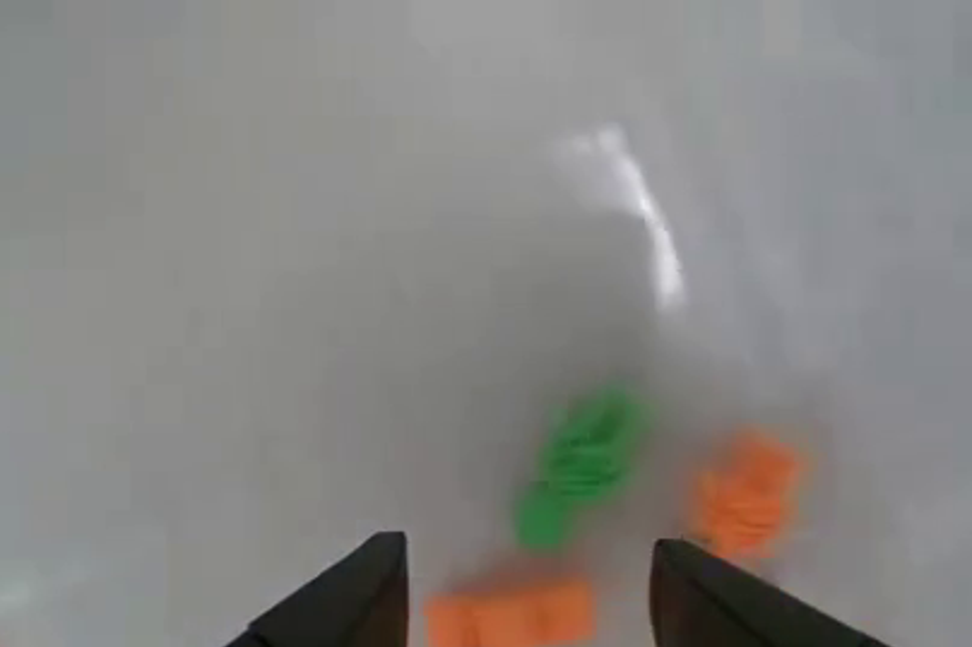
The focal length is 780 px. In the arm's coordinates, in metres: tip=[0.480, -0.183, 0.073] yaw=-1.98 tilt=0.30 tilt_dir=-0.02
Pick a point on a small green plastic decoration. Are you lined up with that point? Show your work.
Small green plastic decoration: pixel (593, 443)
Spot straight below the gripper: (537, 500)
Error right in the image ~ 0.012 m
Error up in the image ~ 0.013 m
Image right, in the arm's axes = (cos(yaw), sin(yaw)) = (cos(-1.98), sin(-1.98)) = (-0.398, -0.917)
Image up, in the arm's axes = (-sin(yaw), cos(yaw)) = (0.917, -0.398)
Move = error right * image right + error up * image up = 0.012 * (-0.398, -0.917) + 0.013 * (0.917, -0.398) = (0.007, -0.016) m
Target = tip + move = (0.480, -0.183) + (0.007, -0.016) = (0.487, -0.199) m
Length of the move = sqrt(0.007**2 + (-0.016)**2) = 0.017 m
Lined up (within 0.02 m)? 0.017 < 0.02, so yes
